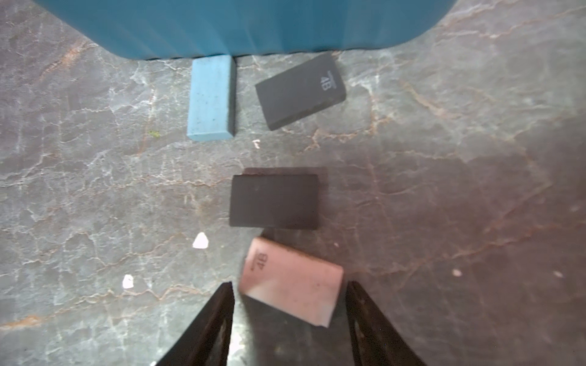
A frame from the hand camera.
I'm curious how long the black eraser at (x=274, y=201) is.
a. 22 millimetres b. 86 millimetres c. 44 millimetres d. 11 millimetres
c
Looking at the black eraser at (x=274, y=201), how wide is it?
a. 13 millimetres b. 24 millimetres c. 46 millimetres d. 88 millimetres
b
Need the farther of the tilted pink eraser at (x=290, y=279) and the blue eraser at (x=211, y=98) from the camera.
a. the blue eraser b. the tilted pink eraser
a
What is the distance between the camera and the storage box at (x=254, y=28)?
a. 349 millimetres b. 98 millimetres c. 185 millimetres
b
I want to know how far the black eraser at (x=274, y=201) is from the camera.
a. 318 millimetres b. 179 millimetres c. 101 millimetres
c
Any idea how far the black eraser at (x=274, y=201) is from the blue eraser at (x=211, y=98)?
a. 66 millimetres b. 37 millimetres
a
